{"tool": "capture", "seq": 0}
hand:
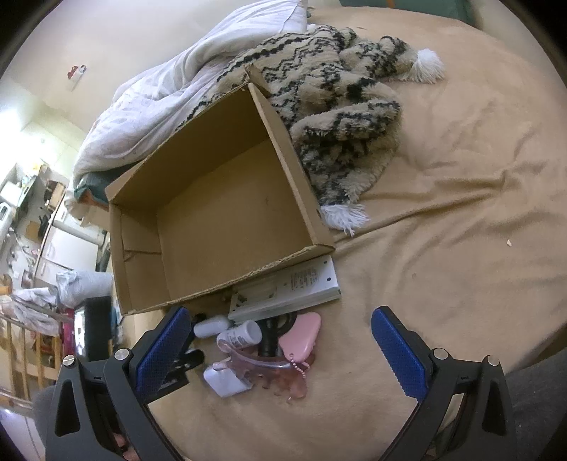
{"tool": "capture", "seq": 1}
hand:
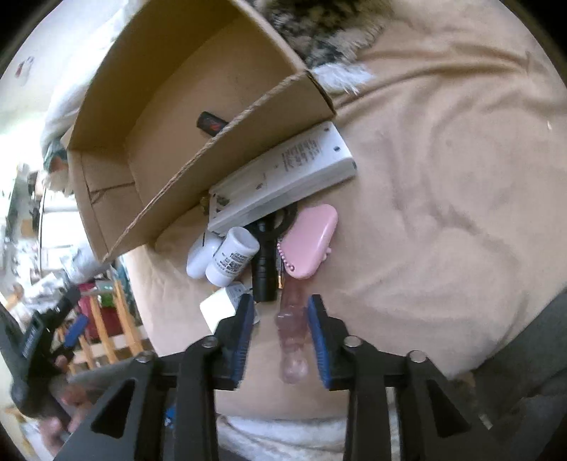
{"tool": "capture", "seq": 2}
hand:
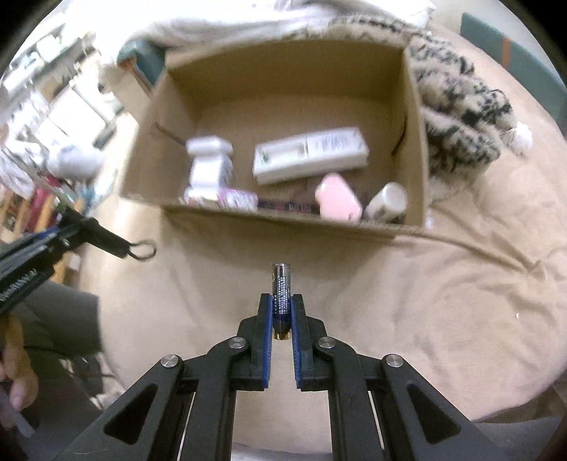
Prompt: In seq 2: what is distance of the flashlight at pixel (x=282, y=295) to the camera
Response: 0.116 metres

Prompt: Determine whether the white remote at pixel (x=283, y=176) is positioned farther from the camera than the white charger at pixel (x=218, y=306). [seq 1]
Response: No

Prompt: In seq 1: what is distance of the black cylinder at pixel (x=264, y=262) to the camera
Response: 0.160 metres

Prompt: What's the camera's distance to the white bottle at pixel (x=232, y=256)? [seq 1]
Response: 0.149 metres

